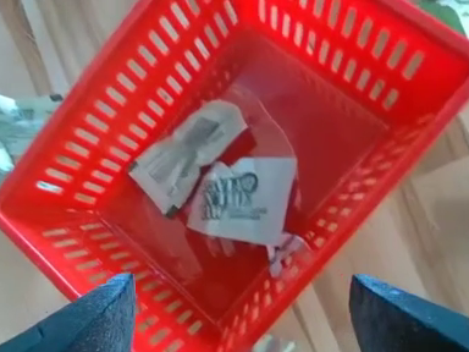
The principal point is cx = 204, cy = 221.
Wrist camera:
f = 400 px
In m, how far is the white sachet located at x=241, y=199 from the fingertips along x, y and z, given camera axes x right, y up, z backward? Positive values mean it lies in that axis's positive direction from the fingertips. 0.004, 0.028, -0.074
